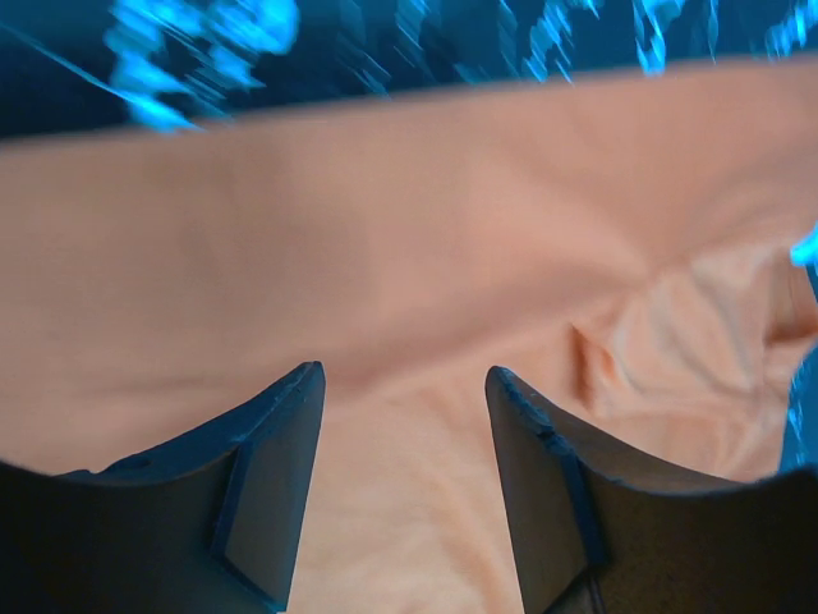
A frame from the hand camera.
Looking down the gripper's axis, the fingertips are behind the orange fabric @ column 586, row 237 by four inches.
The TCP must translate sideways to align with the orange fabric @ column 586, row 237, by four inches right.
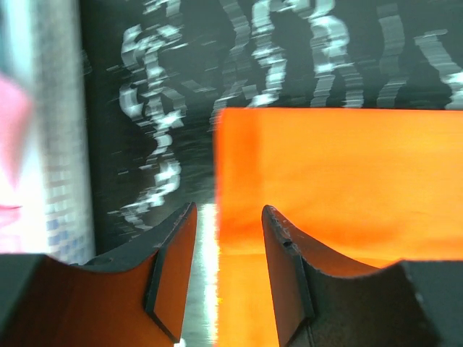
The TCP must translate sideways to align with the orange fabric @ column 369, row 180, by four inches right.
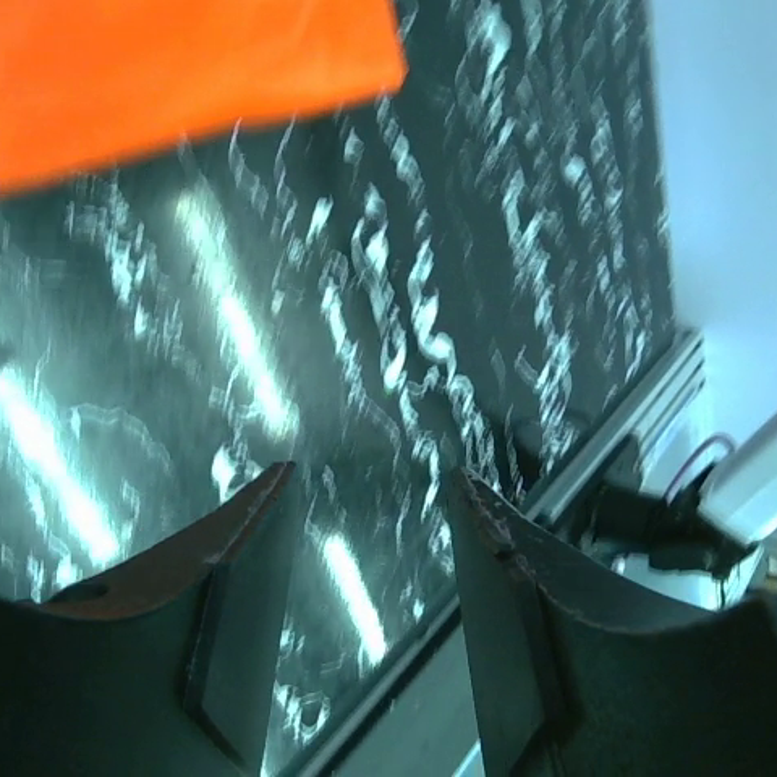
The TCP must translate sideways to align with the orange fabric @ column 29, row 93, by five inches left.
